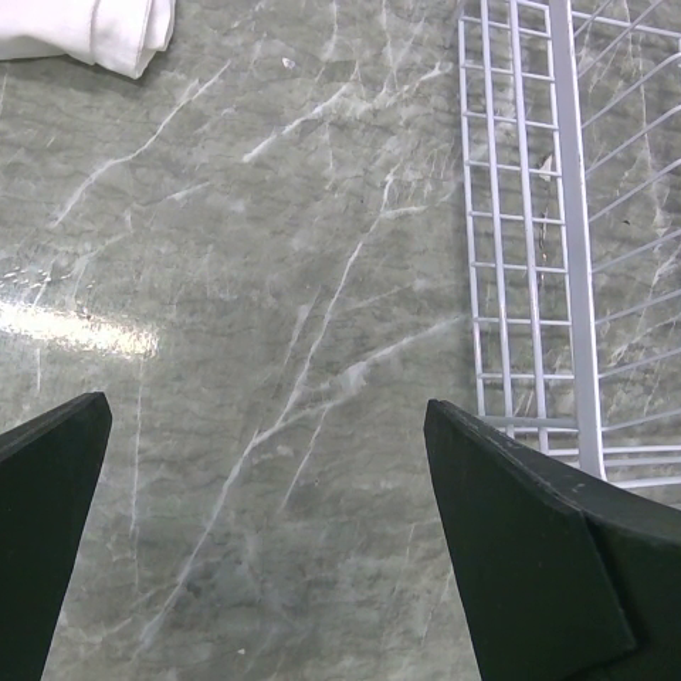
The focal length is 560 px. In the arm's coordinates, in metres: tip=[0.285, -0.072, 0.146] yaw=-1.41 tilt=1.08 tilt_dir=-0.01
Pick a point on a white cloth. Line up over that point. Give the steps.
White cloth: at (48, 21)
Where the gripper would land: (196, 422)
Gap right in the image ~ -0.078 m
Gap up in the image ~ 0.174 m
Image right, in the arm's axes = (cos(yaw), sin(yaw)) = (cos(-1.41), sin(-1.41)) = (0.160, -0.987)
Image up, in the arm's axes = (-sin(yaw), cos(yaw)) = (0.987, 0.160)
Move = gap right * image right + gap up * image up = -0.078 * (0.160, -0.987) + 0.174 * (0.987, 0.160) = (0.159, 0.105) m
New position = tip + move = (0.285, -0.072) + (0.159, 0.105) = (0.444, 0.033) m
Distance to move = sqrt(0.159**2 + 0.105**2) = 0.191 m
Lined up already (within 0.02 m)? 0.191 >= 0.02, so no
